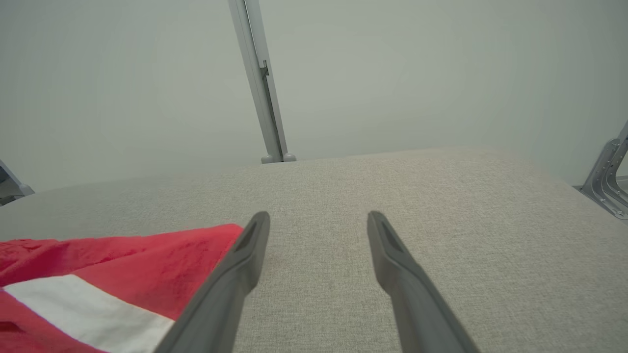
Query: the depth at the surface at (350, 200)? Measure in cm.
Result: The camera is 31.2 cm from the surface at (350, 200).
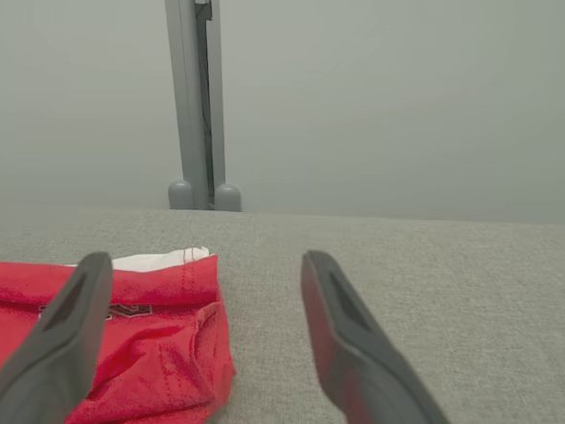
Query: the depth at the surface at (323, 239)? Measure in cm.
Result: The camera is 35.1 cm from the surface at (323, 239).
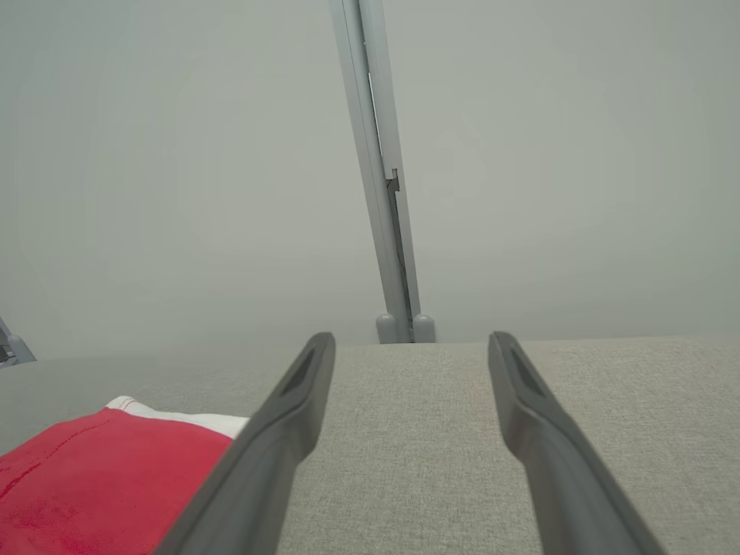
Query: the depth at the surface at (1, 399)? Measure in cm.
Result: The camera is 44.0 cm from the surface at (1, 399).
